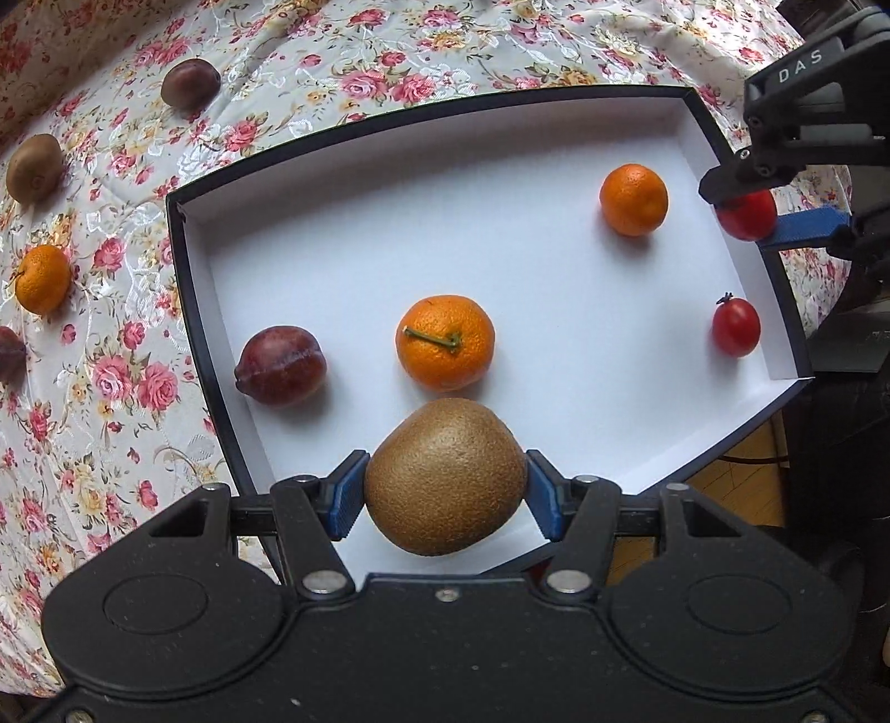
From the camera's view, which side of the plum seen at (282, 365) faces away from the red tomato seen at (733, 330), right or left, so a sideways reach there won't hit the red tomato seen at (733, 330)? Answer in JSON.
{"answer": "left"}

The arm sets a ruler down so it separates the kiwi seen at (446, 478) from the red tomato seen at (733, 330). Which side of the ruler is the red tomato seen at (733, 330) on in the image, right or left? Answer in JSON.
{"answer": "right"}

Would a gripper starting at the left edge of the image have more or less risk of hitting the plum than one at the right edge? Answer in JSON.
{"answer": "more"}

If the photo were read like a map with north at the top, which of the plum or the kiwi would be further south? Answer in JSON.
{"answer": "the kiwi"}

Suppose the red tomato seen at (733, 330) and the kiwi were shifted, keeping their distances from the camera, so it looked straight through both. Which would be at the back, the red tomato seen at (733, 330) or the kiwi? Answer in JSON.
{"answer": "the red tomato"}

